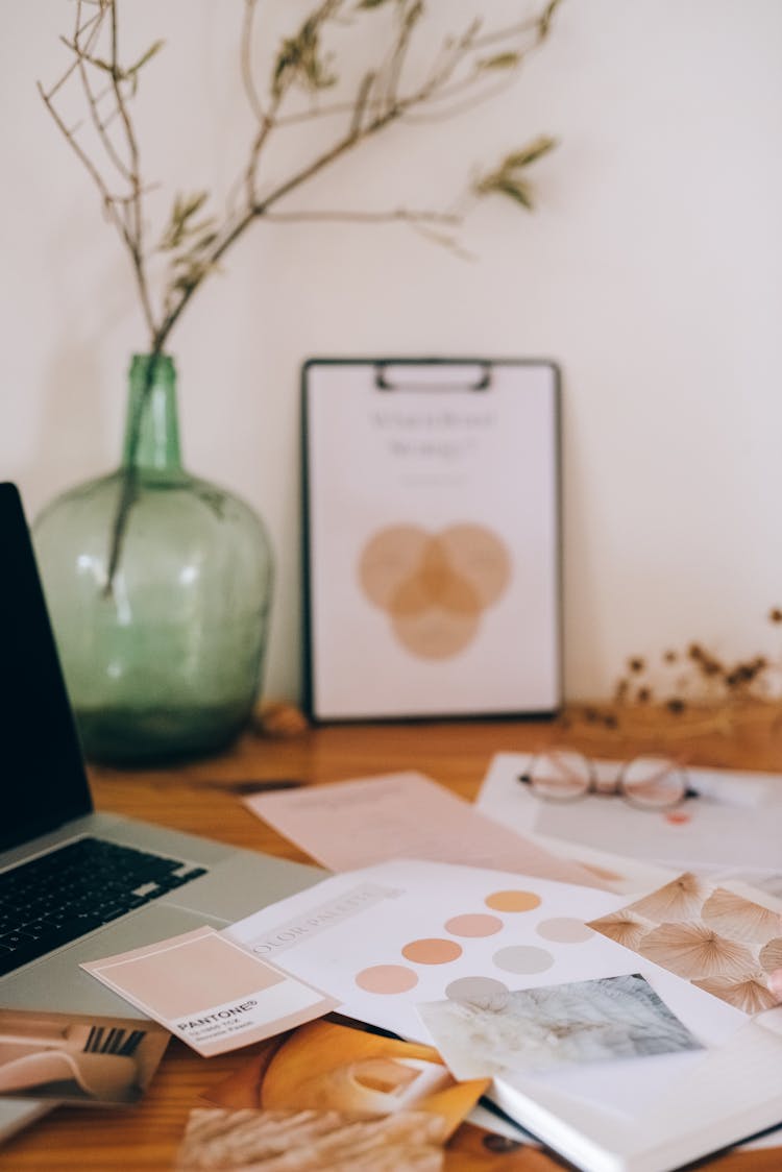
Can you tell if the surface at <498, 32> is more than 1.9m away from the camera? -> No.
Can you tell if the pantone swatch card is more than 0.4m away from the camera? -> Yes.
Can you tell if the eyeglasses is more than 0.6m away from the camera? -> Yes.
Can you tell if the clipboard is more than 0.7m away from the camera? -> Yes.
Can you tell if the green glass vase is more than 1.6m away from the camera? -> No.
